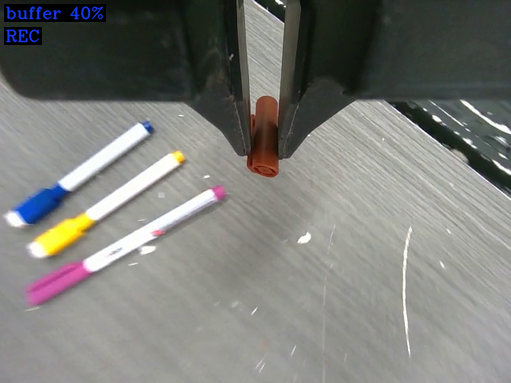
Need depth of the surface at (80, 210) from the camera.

Close to 21.4 centimeters.

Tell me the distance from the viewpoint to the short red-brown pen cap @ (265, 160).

Its depth is about 13.7 centimeters.

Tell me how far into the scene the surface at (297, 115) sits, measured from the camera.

The surface at (297, 115) sits about 9.2 centimeters away.

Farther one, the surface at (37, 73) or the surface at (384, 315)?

The surface at (384, 315), I'd say.

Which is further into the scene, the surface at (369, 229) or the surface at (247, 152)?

I'd go with the surface at (369, 229).

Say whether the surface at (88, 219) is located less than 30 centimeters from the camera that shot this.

Yes.

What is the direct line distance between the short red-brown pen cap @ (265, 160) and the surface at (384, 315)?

13.8 centimeters or so.

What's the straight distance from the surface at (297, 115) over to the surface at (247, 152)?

It's about 4.6 centimeters.

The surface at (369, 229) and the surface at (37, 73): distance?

Looks like 20.7 centimeters.

